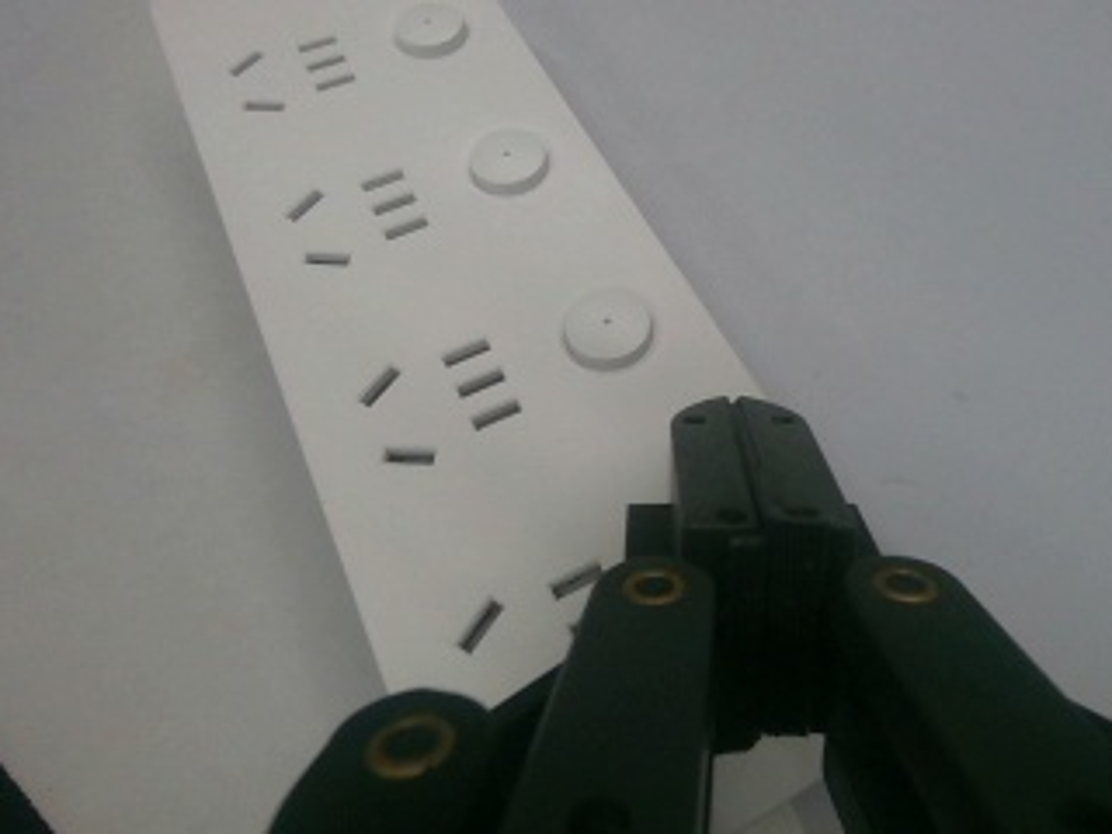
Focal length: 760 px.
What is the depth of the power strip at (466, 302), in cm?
12.7
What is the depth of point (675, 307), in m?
0.127
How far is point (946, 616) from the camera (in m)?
0.065
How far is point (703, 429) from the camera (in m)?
0.091
